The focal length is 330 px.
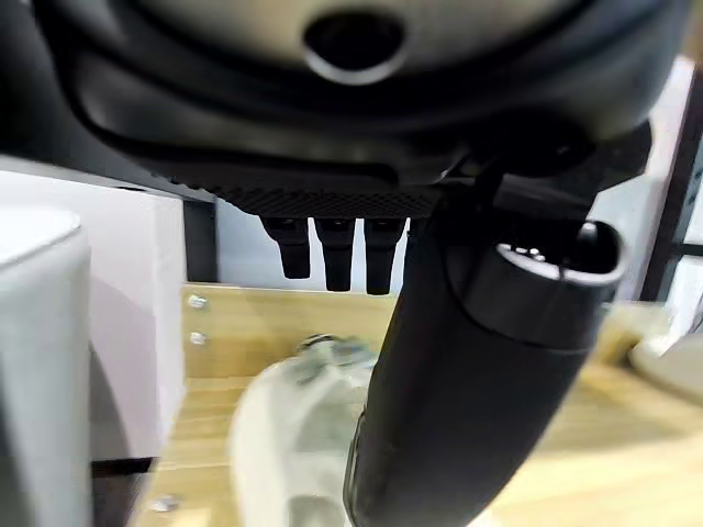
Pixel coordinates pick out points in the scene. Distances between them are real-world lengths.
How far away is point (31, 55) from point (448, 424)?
0.413ft

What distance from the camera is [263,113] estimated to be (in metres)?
0.05

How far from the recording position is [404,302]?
71 mm

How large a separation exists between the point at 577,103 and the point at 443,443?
0.07 meters

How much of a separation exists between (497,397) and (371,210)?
0.05m

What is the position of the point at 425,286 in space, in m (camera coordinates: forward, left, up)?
(0.064, -0.011, -0.002)

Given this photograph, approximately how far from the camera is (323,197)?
77 millimetres

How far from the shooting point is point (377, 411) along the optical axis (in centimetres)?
8.7

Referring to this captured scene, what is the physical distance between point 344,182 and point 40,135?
7.8cm

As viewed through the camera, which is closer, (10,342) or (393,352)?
(393,352)

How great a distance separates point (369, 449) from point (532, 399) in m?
0.05

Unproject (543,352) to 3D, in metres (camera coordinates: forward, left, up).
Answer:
(0.060, -0.032, -0.014)

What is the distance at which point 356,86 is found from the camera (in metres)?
0.05

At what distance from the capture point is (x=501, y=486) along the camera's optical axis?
0.09 meters

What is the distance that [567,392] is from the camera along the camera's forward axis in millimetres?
69

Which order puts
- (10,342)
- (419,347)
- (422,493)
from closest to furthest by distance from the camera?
1. (419,347)
2. (422,493)
3. (10,342)

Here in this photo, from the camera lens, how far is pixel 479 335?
62mm

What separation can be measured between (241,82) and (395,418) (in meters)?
0.07

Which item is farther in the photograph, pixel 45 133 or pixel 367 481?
pixel 367 481

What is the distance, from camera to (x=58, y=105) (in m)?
0.08

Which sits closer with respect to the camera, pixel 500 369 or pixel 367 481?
pixel 500 369

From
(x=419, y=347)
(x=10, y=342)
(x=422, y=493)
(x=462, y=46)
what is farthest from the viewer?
(x=10, y=342)

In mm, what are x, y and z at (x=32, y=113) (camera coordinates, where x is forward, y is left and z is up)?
(77, 79, 39)
